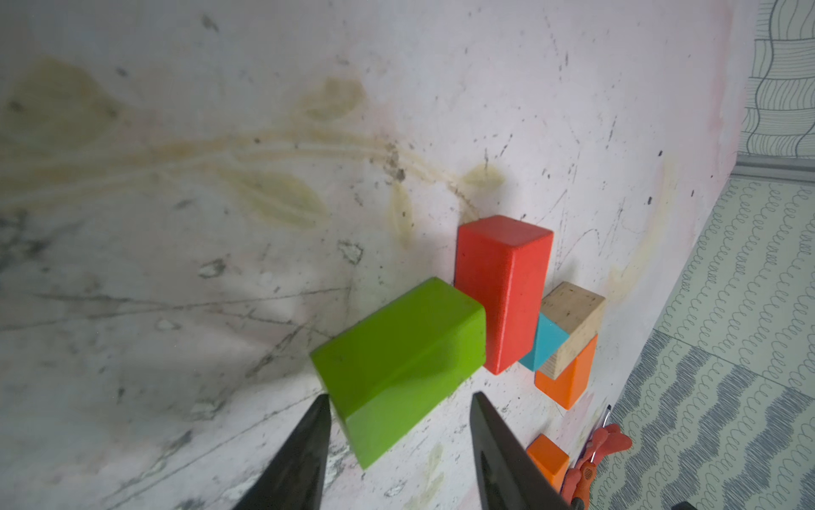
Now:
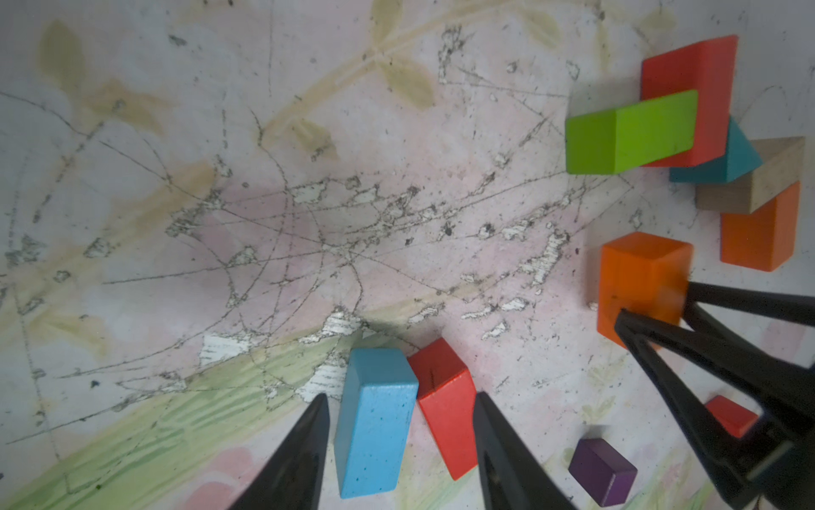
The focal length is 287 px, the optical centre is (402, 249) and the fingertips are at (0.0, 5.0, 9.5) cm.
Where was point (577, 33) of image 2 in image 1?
[358, 201]
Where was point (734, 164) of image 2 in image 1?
[540, 355]
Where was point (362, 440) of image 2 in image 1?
out of view
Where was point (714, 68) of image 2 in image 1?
[523, 273]
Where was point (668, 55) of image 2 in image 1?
[485, 235]
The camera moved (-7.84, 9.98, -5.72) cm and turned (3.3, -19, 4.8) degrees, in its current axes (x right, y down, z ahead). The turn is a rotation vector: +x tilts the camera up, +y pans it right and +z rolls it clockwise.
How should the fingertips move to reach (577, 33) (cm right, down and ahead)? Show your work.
Match in image 1: (358, 201)
Lens distortion: small
Without the rotation = (358, 201) rotated by (-3.3, 19, -4.8) degrees = (451, 218)
Disparity in y = 218 - 33 = 185 px
Pixels from centre = 218 - 249 = -31 px
Depth = (focal length * move down - pixels from centre * move ahead) / disparity = (287 * 9.98 - (-31) * (-5.72)) / 185 = (2864.26 - 177.32) / 185 = 2686.94 / 185 = 14.5 cm
Right of the camera ~ 8.9 cm
Down from the camera ~ -10.3 cm
From the fingertips = (right, down, depth) - fingertips = (8.9, -10.3, 14.5) - (0.0, 5.0, 9.5) = (8.9, -15.3, 5.0) cm
If I closed now, would that point be between the fingertips? no
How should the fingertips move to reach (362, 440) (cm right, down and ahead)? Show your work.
Match in image 1: out of view, so can't triangulate
Depth ~ 13.0 cm
Right of the camera ~ -1.8 cm
Down from the camera ~ 8.1 cm
From the fingertips = (right, down, depth) - fingertips = (-1.8, 8.1, 13.0) - (0.0, 5.0, 9.5) = (-1.8, 3.1, 3.5) cm
If I closed now, would that point be between the fingertips? no
